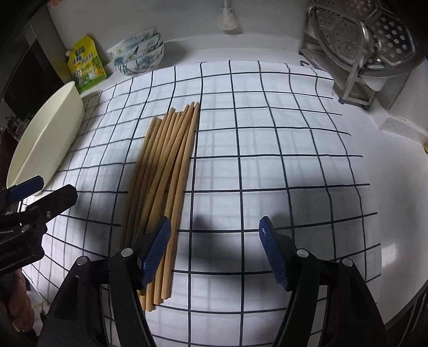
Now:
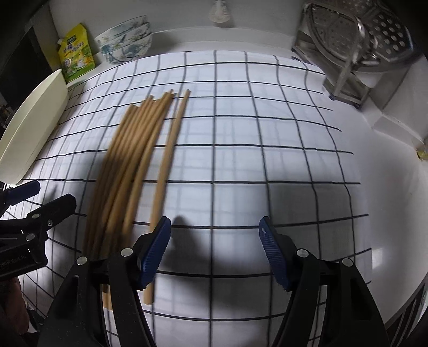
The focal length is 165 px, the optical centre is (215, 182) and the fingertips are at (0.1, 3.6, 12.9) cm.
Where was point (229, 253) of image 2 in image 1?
[257, 252]
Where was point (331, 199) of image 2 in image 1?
[344, 200]
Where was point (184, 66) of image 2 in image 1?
[201, 77]
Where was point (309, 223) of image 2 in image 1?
[325, 223]
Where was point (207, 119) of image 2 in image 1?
[230, 131]
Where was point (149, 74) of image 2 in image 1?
[167, 85]
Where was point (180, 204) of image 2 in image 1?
[213, 211]
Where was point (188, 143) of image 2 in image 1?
[215, 155]
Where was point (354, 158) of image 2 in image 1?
[363, 161]
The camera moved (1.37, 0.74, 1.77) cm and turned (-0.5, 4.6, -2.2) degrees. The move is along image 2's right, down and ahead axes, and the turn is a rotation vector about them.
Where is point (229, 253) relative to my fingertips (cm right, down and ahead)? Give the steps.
Same point in image 1: (257, 252)
Lens distortion: too large to triangulate
Estimated depth ≈ 11.7 cm
Right of the camera ≈ 1.1 cm
Down from the camera ≈ 5.4 cm
Offset = (right, down, depth) - fingertips = (1.1, 5.4, 11.7) - (0.1, 3.6, 12.9) = (1.0, 1.8, -1.2) cm
Is that point where the fingertips would close? maybe
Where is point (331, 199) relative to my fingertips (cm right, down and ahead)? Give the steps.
Same point in image 1: (344, 200)
Lens distortion: too large to triangulate
Estimated depth ≈ 13.0 cm
Right of the camera ≈ 11.3 cm
Down from the camera ≈ 1.7 cm
Offset = (right, down, depth) - fingertips = (11.3, 1.7, 13.0) - (0.1, 3.6, 12.9) = (11.2, -1.9, 0.1) cm
Is that point where the fingertips would close? no
